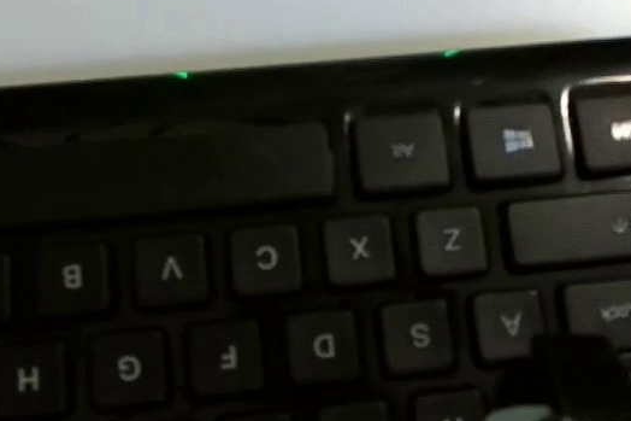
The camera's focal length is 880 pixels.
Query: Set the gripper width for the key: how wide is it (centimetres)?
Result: About 1.3 centimetres.
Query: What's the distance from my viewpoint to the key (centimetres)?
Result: About 17.7 centimetres.
